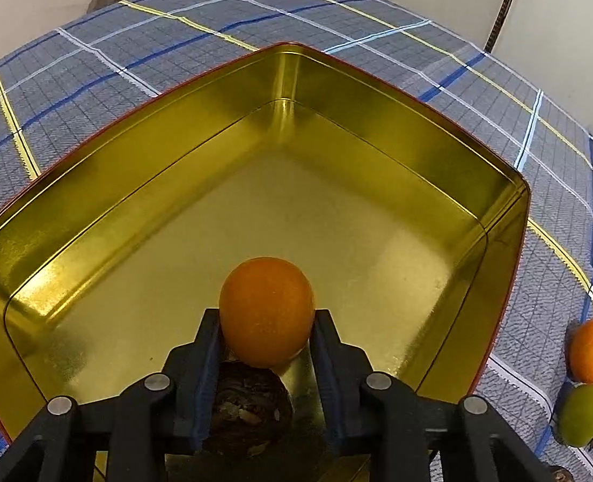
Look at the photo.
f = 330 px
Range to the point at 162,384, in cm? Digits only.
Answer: 6.7
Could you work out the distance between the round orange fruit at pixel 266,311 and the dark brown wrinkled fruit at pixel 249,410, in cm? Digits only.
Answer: 3.5
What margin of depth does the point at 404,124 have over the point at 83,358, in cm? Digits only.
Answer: 6.3
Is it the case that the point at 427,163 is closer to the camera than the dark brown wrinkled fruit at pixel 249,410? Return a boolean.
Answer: False
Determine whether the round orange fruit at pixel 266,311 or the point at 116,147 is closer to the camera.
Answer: round orange fruit at pixel 266,311
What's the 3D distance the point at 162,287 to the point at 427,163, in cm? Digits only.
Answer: 16.6
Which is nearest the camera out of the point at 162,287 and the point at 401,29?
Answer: point at 162,287
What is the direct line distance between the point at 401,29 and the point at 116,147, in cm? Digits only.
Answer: 40.1
